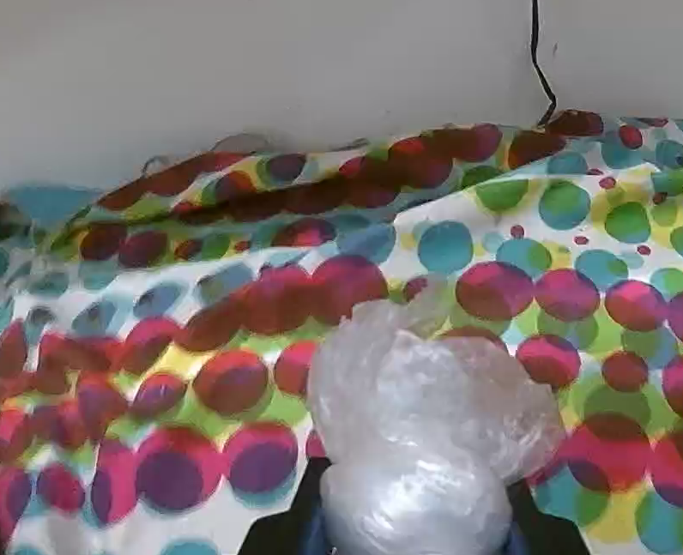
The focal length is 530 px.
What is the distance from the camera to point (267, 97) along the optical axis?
0.267 metres

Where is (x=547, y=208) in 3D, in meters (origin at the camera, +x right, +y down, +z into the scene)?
(0.092, -0.033, 0.225)

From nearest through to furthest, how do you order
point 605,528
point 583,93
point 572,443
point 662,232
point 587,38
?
point 605,528 → point 572,443 → point 662,232 → point 587,38 → point 583,93

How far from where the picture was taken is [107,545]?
0.506 ft

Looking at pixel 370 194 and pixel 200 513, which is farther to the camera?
pixel 370 194

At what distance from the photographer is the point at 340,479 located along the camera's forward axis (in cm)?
9.2

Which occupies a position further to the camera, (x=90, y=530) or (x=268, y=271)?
(x=268, y=271)

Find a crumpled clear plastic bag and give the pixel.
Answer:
(422, 469)

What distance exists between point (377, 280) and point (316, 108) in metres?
0.112

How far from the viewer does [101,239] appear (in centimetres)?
27.6

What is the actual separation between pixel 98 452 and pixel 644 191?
25.7 centimetres

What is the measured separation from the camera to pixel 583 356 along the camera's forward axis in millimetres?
178

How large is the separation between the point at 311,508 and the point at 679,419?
0.138m

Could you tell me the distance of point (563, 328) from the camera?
7.40 inches

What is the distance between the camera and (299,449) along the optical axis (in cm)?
17.2

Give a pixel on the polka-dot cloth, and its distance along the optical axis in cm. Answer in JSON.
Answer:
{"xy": [594, 255], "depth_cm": 21.1}

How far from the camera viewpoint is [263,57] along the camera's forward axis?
25.2 cm

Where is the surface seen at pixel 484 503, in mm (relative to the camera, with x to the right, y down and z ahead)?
(26, 42, 88)

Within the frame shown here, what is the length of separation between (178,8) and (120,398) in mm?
183
